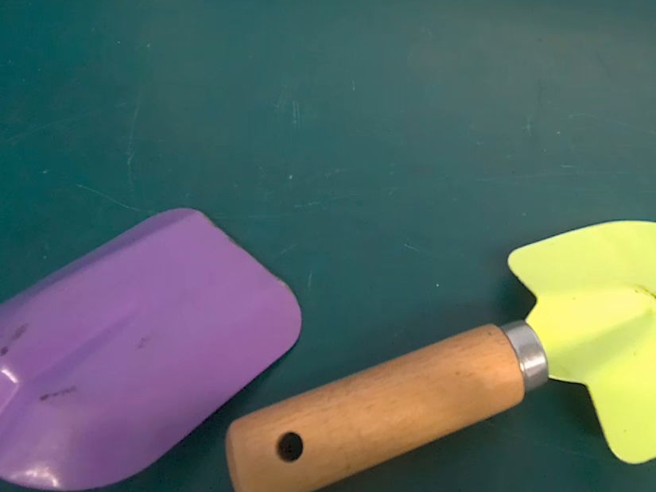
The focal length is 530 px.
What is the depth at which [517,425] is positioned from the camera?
155 mm

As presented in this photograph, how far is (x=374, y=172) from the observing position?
0.209 meters

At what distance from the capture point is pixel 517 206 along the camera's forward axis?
0.197 metres

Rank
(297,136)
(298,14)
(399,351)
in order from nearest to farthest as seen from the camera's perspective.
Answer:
1. (399,351)
2. (297,136)
3. (298,14)

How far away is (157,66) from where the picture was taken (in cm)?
24.7

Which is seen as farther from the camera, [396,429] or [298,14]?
[298,14]

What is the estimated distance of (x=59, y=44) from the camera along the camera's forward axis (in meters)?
0.257

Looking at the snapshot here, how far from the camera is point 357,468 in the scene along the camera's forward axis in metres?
0.138

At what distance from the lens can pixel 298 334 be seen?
176mm

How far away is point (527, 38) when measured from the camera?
0.248 metres

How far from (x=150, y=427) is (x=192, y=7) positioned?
195 millimetres

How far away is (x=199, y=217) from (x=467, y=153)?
0.106 meters

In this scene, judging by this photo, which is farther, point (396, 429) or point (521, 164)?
point (521, 164)

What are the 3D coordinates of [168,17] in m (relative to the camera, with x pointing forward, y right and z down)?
(0.265, -0.074, -0.102)

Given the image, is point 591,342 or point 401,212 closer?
point 591,342

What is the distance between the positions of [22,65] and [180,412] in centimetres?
17.7

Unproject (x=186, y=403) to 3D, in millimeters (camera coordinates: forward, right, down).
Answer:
(155, -37, 40)

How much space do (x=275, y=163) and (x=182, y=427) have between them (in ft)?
0.326

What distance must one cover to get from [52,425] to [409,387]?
90 millimetres

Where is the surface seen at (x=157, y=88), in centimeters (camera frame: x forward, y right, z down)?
(23.8, -7.1, -6.3)

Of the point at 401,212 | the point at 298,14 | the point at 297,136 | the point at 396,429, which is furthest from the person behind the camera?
the point at 298,14

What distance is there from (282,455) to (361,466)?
0.020m

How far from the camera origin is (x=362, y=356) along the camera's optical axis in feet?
0.557
